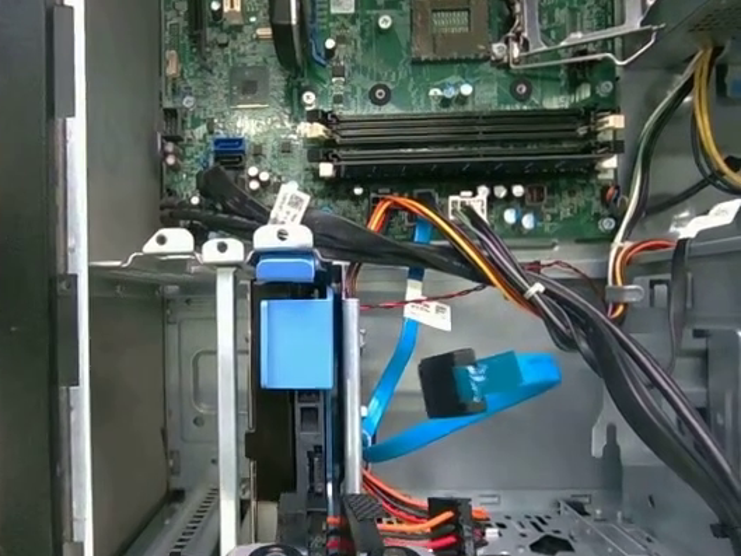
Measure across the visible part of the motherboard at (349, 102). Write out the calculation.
Actual size ≈ 24.3 cm
Edge pixels: (163, 102), (615, 102)
Size in the image = 615 − 163 = 452 px
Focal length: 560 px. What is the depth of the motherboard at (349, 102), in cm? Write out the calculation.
Depth = focal length × actual size / size in the image = 560 × 24.3 / 452 = 30.1 cm
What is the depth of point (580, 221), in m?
0.294
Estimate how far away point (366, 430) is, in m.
0.238
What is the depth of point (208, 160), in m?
0.305
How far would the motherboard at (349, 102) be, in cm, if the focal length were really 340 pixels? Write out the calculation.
Depth = focal length × actual size / size in the image = 340 × 24.3 / 452 = 18.3 cm
